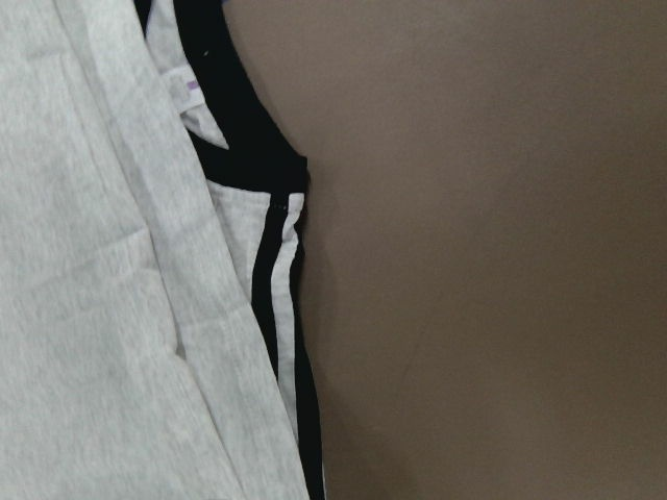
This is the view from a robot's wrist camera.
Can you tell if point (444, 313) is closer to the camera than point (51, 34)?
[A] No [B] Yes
B

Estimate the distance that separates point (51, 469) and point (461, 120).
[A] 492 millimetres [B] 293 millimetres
B

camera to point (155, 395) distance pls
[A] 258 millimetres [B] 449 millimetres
A

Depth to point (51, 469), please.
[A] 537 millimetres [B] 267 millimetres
B

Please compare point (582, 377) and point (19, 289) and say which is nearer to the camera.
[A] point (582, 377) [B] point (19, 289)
A

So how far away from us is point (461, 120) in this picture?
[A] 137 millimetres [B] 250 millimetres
B

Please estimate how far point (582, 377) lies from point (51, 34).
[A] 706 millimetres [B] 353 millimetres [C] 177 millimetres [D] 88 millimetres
B

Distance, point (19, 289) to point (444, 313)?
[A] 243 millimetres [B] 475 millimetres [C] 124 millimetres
A

